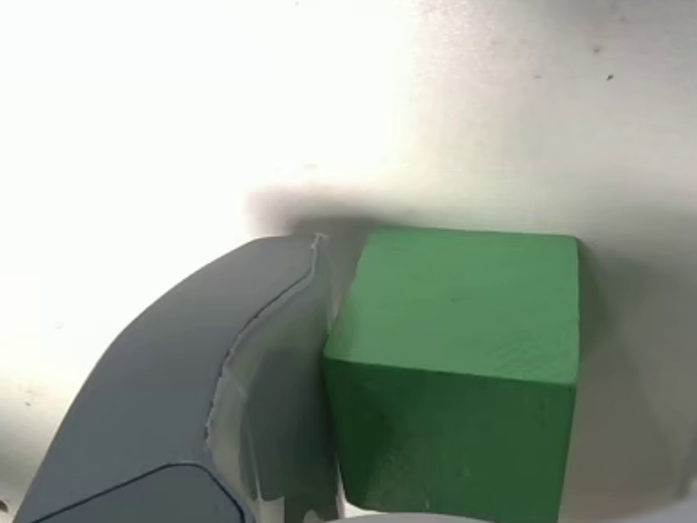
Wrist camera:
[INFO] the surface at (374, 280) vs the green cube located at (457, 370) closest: The green cube located at (457, 370).
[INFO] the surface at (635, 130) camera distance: 11.9 cm.
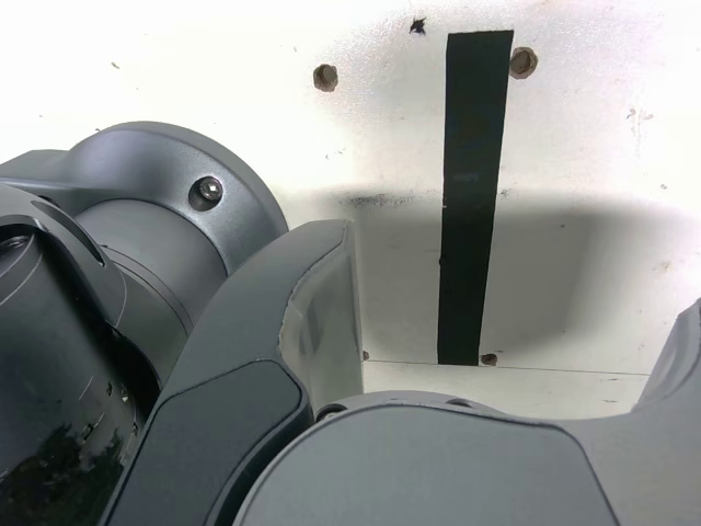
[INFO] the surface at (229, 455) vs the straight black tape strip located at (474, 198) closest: The surface at (229, 455).
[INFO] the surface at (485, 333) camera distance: 20.2 cm.
